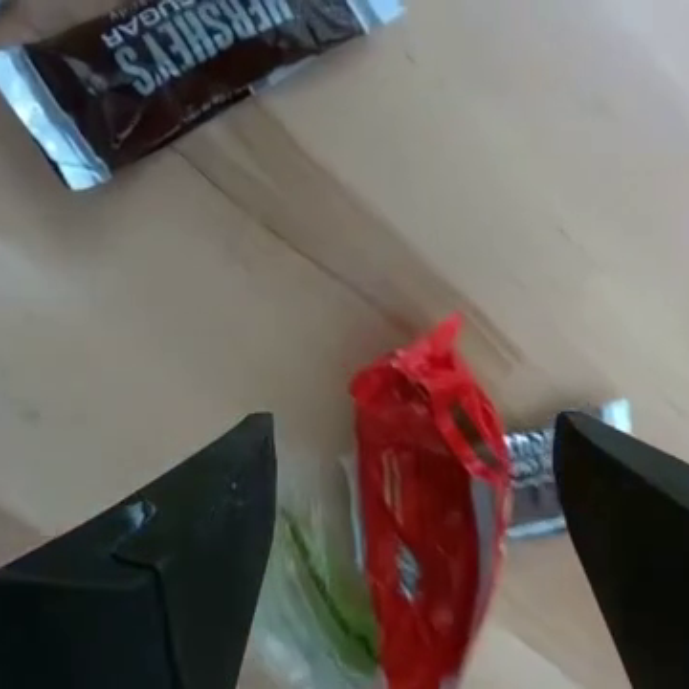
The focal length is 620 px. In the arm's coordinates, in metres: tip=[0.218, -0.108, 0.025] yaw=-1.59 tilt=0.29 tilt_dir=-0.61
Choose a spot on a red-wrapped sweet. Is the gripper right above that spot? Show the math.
Red-wrapped sweet: pixel (423, 517)
Spot straight below the gripper: (411, 421)
Gap right in the picture ≈ 0.003 m
Gap up in the picture ≈ -0.021 m
Picture right, in the arm's axes = (cos(yaw), sin(yaw)) = (cos(-1.59), sin(-1.59)) = (-0.019, -1.000)
Picture up, in the arm's axes = (-sin(yaw), cos(yaw)) = (1.000, -0.019)
Move = gap right × picture right + gap up × picture up = 0.003 × (-0.019, -1.000) + (-0.021) × (1.000, -0.019) = (-0.021, -0.003) m
Goal = tip + move = (0.218, -0.108) + (-0.021, -0.003) = (0.197, -0.111) m
Length of the move = √((-0.021)² + (-0.003)²) = 0.021 m
Lined up (within 0.02 m)? 0.021 ≥ 0.02, so no
